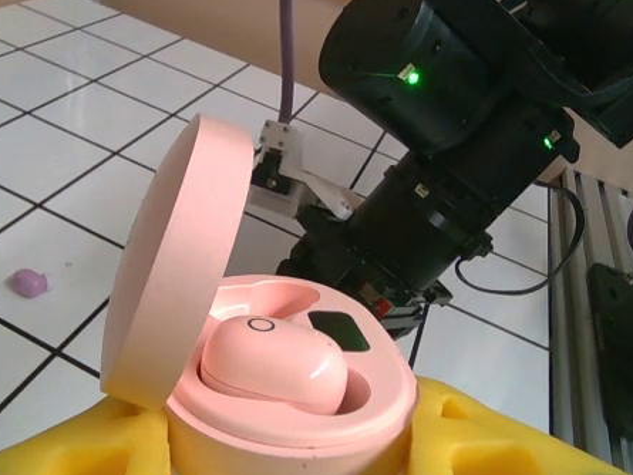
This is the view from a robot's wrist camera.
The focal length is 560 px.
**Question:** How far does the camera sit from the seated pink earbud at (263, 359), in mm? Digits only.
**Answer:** 78

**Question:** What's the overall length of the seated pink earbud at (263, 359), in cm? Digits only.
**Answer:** 2.1

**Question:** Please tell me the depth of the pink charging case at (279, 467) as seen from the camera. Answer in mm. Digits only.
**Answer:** 71

